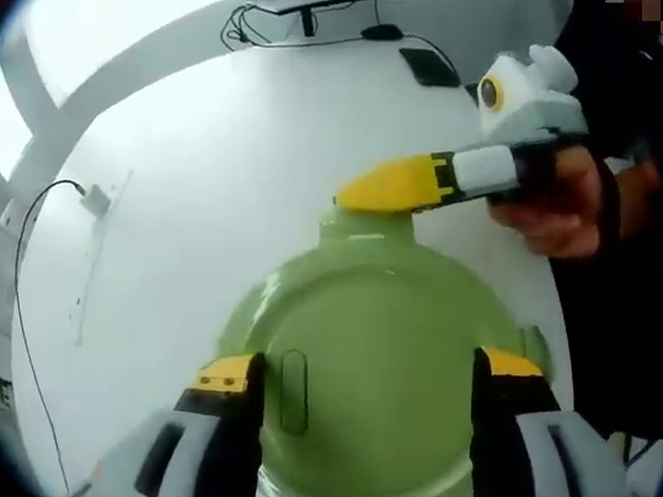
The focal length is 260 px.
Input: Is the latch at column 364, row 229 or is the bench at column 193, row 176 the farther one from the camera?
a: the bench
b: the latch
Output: a
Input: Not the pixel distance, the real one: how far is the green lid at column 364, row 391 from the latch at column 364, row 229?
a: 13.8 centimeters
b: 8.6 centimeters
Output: b
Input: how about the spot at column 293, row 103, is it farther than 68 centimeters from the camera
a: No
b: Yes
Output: a
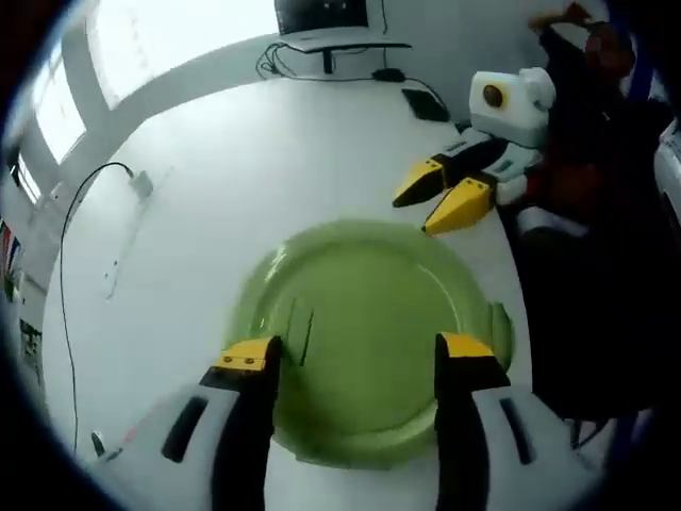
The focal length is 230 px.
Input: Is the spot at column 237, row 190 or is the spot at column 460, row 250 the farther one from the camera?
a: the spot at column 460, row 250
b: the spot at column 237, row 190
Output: b
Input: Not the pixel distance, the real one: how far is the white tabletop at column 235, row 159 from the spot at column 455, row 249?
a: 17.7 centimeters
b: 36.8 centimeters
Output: b
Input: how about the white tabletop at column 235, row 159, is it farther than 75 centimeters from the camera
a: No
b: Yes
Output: a
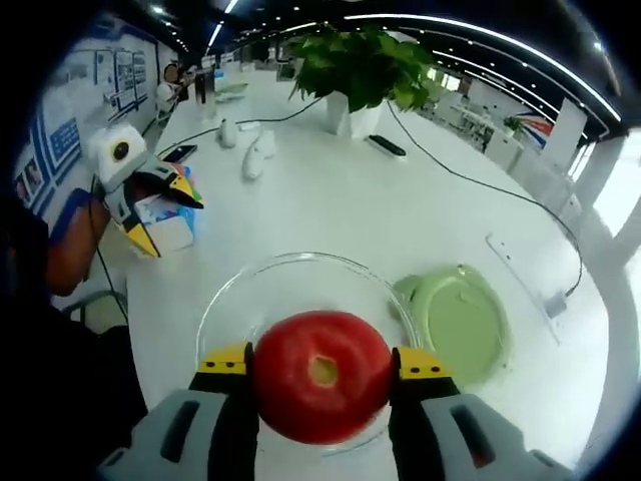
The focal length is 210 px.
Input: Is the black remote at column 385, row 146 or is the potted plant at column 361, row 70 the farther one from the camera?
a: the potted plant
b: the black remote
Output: b
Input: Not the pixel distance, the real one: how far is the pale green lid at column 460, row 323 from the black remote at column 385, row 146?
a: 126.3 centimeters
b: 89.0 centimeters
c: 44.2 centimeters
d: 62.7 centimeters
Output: c
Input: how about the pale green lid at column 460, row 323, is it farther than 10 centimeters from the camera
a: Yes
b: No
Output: a
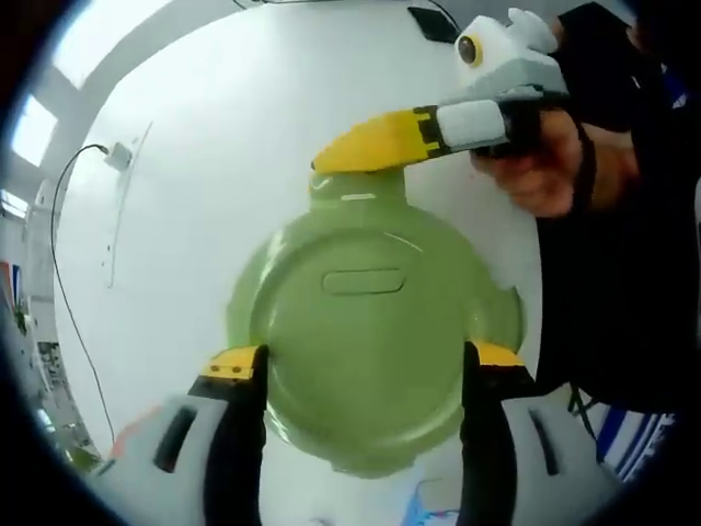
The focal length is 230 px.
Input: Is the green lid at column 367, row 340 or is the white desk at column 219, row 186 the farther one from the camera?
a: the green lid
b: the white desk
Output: b
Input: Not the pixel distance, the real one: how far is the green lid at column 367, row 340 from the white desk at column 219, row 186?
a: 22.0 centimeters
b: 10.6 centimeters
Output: a
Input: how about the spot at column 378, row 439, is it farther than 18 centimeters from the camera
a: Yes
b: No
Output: b
